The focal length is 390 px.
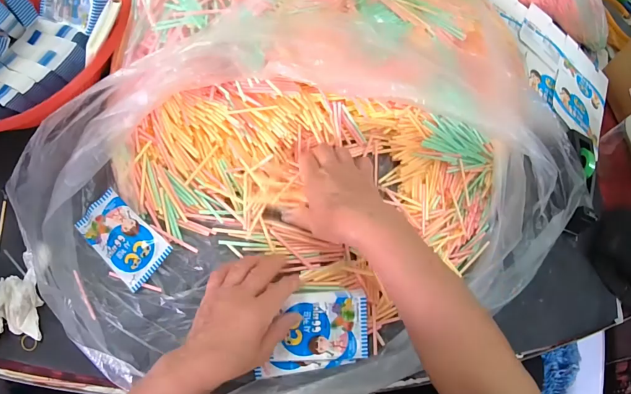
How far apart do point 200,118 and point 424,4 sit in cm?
33.0

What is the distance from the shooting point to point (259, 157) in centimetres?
43.8

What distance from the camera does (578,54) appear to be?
2.038ft

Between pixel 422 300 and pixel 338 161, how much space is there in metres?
0.176

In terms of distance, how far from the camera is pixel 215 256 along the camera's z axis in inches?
15.77

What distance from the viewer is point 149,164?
1.320 ft

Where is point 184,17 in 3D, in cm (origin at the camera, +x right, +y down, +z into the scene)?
(-13.5, -19.6, 36.4)

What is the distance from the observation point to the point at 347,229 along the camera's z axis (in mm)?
350

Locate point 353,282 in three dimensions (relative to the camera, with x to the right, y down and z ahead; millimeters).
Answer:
(44, 94, 415)

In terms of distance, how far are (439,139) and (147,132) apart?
358mm

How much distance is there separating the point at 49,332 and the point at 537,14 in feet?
3.170

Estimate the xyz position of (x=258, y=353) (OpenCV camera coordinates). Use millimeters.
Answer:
(-46, 140, 321)

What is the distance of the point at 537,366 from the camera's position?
47.0 cm

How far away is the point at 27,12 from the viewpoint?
35.1 cm

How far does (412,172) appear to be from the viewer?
1.561ft

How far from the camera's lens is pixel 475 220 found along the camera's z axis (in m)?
0.461
